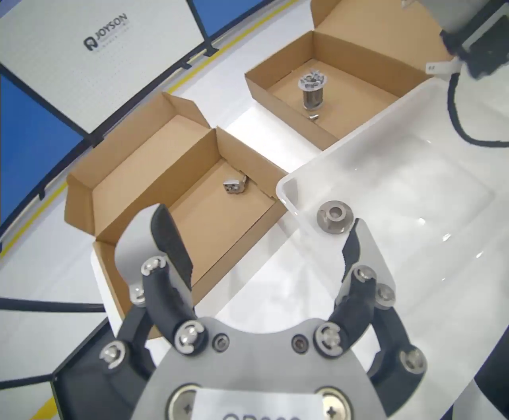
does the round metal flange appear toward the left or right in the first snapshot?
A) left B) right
B) right
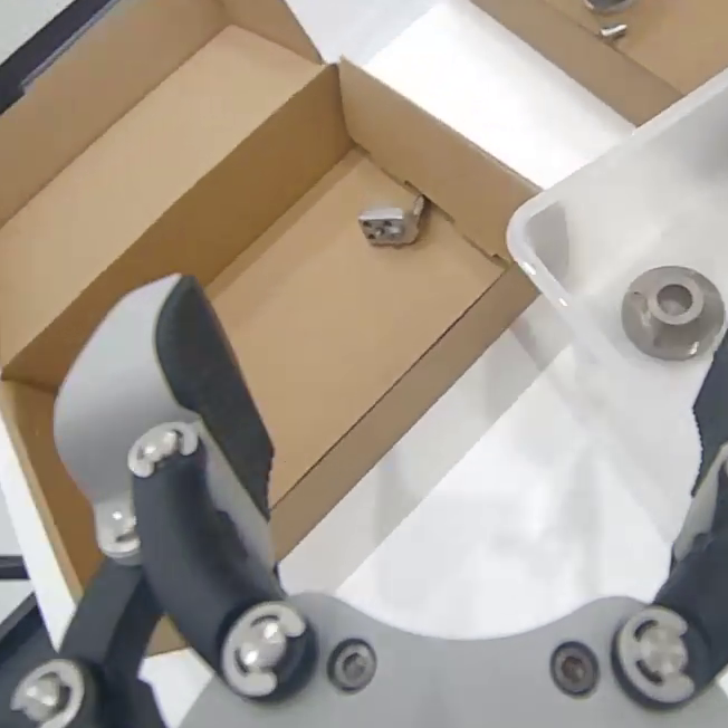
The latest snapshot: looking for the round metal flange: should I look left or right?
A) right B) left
A) right
